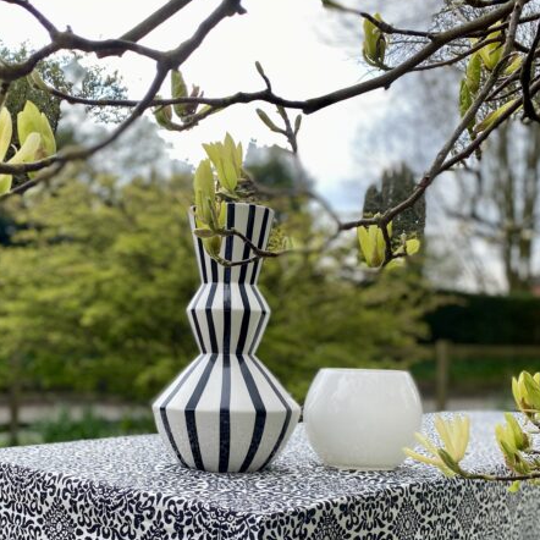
Estimate how far from the lens the white glass vase at x=362, y=417 is. Answer in metres. Number only.
1.27
Find the depth of the black and white striped vase at x=229, y=364. Answer in metres. Number only.
1.28
So how far away from us is the spot at x=394, y=422 in this picture in metres? Number only.
1.26
Could you estimate how far the spot at x=489, y=502 is from the camera in metres? Number only.
1.31
